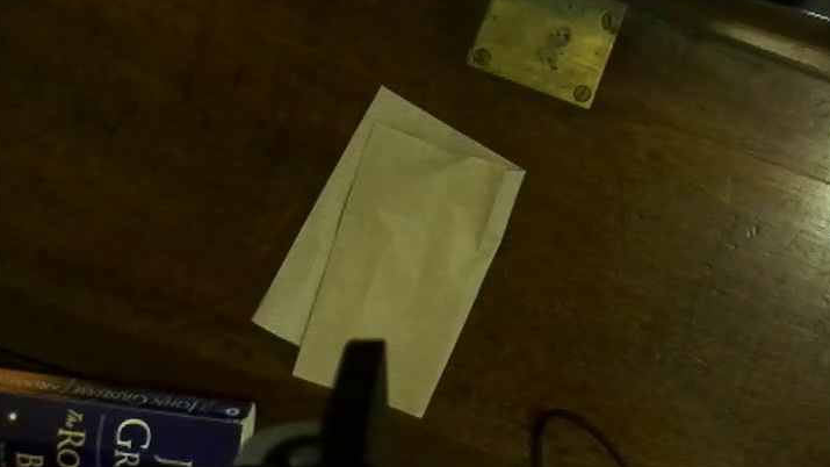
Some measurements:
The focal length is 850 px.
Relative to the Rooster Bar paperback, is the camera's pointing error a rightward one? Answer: Yes
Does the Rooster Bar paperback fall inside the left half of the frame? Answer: Yes
